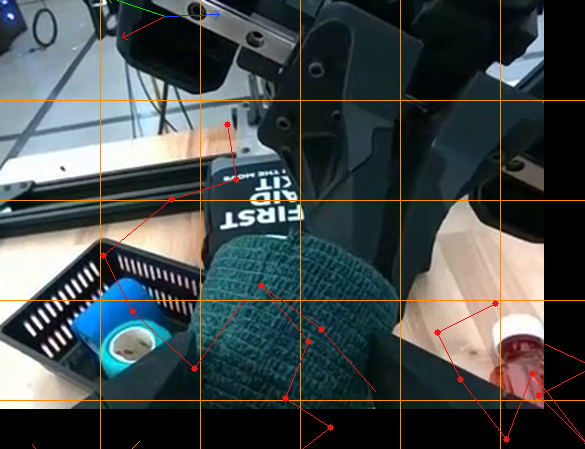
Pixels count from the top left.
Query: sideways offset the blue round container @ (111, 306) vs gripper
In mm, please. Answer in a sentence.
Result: For the fingers to line up with the blue round container @ (111, 306), the hand should shift 102 millimetres left.
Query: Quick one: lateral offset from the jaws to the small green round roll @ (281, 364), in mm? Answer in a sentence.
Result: To be in line with the small green round roll @ (281, 364), the fingertips should slide 2 millimetres left.
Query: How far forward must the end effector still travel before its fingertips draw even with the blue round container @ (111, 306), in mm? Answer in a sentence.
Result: Looking down the gripper's axis, the fingertips are behind the blue round container @ (111, 306) by 216 millimetres.
